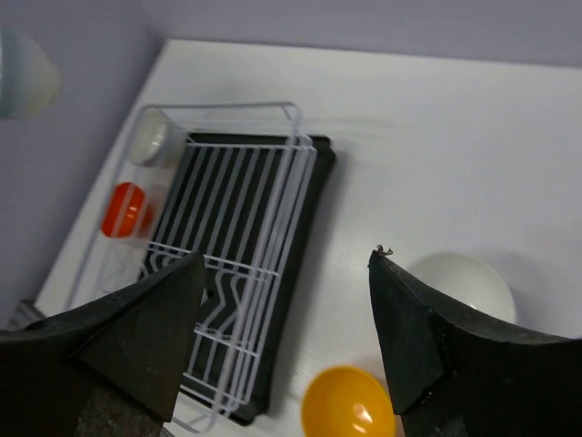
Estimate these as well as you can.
Along the approach vector, what's the offset from the TCP to the yellow bowl located at (346, 404) (m)? Roughly is fine. Reply in plain English.
Measured along the approach axis, the fingertips are short of the yellow bowl located at (346, 404) by 0.02 meters.
Relative to the gripper, how far over to the left or right is the white bowl located at (461, 277) (m)? Roughly is fine. Reply in plain English.
The lateral move that lines the hand up with the white bowl located at (461, 277) is 0.18 meters to the right.
what sideways move puts the gripper in line with the yellow bowl located at (346, 404) (m)? Roughly is fine. Reply in plain English.
In the left-right direction, the yellow bowl located at (346, 404) is displaced from the claw by 0.07 meters to the right.
At what distance from the camera does the white bowl located at (461, 277) appear (m)? Roughly is fine. Reply in plain English.
The white bowl located at (461, 277) has a depth from the camera of 0.39 meters.
